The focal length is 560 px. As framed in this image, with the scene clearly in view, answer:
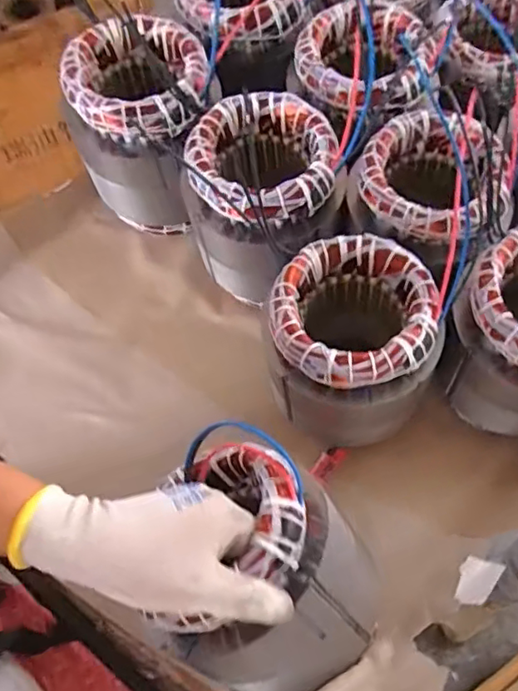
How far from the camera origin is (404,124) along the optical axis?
21.08 inches

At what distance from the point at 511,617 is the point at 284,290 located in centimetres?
110.0

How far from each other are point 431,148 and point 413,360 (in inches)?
9.56

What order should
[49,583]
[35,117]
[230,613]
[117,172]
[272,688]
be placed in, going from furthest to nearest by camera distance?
[35,117]
[117,172]
[49,583]
[272,688]
[230,613]

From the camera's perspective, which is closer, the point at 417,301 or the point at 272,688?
the point at 272,688

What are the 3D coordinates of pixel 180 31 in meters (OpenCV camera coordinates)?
(-0.072, -0.305, 0.614)

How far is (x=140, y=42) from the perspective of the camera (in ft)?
2.07

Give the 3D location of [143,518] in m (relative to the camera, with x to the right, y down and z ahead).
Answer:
(-0.065, 0.099, 0.320)

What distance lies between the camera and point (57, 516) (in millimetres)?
311

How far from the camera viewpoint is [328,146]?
21.22 inches

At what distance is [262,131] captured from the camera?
58.6 centimetres

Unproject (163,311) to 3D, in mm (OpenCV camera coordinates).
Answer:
(-106, -35, 672)

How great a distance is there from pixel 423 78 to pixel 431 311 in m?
0.27

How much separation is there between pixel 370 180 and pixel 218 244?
6.11 inches

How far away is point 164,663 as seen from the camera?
1.617 feet

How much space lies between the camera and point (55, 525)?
0.31 metres

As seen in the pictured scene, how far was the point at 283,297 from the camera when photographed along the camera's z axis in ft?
1.53

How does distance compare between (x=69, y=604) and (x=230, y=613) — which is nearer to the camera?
(x=230, y=613)

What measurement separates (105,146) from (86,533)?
448 millimetres

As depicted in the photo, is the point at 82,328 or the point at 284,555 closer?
the point at 284,555

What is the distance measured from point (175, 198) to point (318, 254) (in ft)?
0.66

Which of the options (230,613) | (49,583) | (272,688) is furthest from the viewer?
(49,583)

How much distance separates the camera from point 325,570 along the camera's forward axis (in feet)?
1.18
